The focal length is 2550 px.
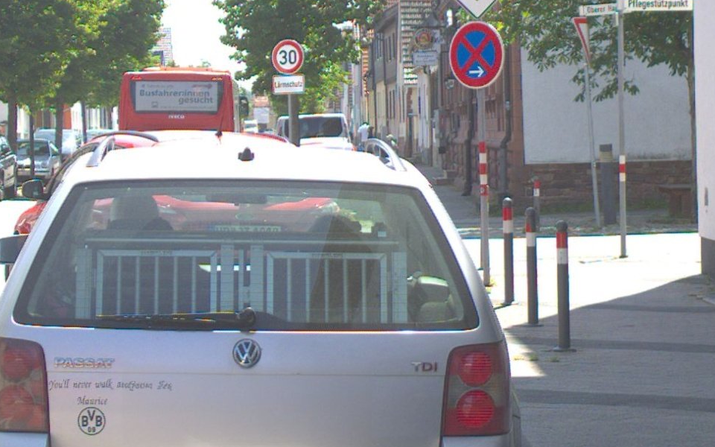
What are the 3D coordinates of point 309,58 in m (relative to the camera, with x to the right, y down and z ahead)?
(-0.83, -2.87, 44.51)

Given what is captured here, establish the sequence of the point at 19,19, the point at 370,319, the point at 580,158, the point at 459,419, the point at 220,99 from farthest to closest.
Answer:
the point at 19,19 > the point at 220,99 > the point at 580,158 > the point at 370,319 > the point at 459,419

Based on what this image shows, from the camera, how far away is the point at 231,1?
150 feet

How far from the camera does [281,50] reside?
4558cm

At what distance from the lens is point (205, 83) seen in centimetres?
5465

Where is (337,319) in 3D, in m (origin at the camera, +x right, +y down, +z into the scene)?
(-0.06, 0.28, 7.48)

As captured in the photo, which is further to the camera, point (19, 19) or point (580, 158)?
point (19, 19)

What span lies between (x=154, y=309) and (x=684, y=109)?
38.0 m

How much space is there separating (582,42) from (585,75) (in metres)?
6.17

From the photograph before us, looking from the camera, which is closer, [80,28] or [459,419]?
[459,419]

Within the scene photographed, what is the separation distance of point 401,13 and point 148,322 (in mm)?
38992

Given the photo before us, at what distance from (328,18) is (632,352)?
28.3m

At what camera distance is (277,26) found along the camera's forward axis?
4498 cm

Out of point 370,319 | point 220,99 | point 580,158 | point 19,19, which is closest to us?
point 370,319

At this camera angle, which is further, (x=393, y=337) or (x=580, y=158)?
(x=580, y=158)

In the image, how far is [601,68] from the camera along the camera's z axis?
44776 mm

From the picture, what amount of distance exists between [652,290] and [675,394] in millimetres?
8059

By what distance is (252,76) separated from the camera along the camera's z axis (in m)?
54.7

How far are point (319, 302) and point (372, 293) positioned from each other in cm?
22

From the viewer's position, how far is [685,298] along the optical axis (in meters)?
21.2

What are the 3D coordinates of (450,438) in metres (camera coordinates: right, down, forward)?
(0.26, 0.60, 7.18)

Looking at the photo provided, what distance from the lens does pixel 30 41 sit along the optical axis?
66.7 meters

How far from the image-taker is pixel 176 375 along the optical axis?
714 cm
